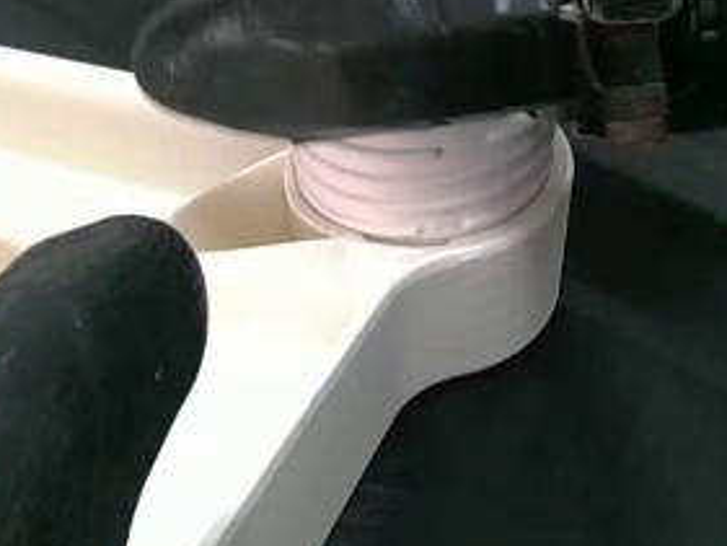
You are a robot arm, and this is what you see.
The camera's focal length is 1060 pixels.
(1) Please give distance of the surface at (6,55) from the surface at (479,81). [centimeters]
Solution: Approximately 13.2 centimetres
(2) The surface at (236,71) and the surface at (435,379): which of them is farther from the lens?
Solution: The surface at (435,379)
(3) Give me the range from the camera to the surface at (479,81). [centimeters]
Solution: Approximately 14.6 centimetres
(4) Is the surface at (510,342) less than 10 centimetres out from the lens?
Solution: No
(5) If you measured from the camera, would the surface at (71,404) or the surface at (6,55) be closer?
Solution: The surface at (71,404)
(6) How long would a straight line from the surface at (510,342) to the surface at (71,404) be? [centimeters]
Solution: Approximately 14.3 centimetres
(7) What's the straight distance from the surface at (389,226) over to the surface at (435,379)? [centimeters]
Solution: Approximately 3.7 centimetres
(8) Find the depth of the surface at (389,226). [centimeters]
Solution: Approximately 18.5 centimetres
